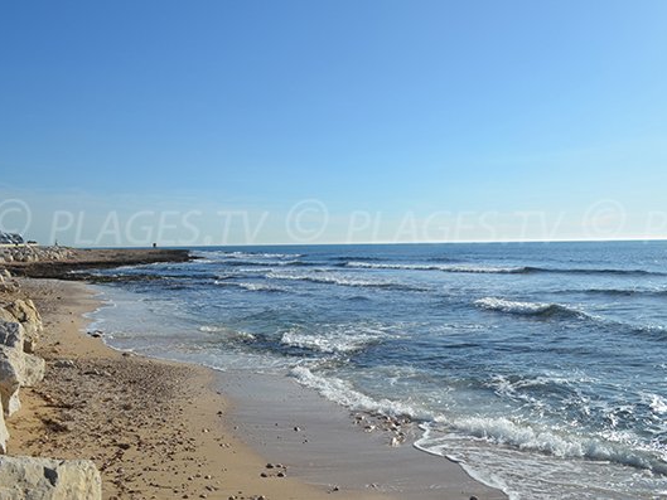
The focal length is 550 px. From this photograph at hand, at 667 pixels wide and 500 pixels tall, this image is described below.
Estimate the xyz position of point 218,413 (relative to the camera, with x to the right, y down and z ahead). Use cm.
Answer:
(-173, 248, 838)

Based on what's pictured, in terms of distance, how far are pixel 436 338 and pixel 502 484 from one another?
933 centimetres

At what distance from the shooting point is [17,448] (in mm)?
5732

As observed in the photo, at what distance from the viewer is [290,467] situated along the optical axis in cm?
622

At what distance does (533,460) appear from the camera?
6.62 meters

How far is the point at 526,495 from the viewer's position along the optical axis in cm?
559

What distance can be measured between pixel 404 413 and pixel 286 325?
9.68 metres

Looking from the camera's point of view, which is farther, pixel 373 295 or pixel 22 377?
pixel 373 295

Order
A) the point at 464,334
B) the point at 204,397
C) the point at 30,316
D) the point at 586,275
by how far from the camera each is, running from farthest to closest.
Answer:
the point at 586,275, the point at 464,334, the point at 30,316, the point at 204,397

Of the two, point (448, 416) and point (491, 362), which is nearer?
point (448, 416)

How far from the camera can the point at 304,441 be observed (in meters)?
7.23

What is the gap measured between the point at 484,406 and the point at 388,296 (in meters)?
18.3

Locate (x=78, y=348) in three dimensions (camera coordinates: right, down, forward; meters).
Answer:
(-5.93, 2.30, 12.96)

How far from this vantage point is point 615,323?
17564 millimetres

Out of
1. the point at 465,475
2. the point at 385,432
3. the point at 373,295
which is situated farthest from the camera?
the point at 373,295

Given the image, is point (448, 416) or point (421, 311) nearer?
point (448, 416)

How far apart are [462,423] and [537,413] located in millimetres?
1529

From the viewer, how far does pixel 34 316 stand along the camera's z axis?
12547mm

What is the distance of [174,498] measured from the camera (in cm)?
503

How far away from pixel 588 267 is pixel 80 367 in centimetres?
4867

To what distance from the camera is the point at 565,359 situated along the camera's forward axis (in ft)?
41.1

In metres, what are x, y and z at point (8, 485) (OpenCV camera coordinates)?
(-1.96, 1.42, 3.35)

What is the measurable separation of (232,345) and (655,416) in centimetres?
968
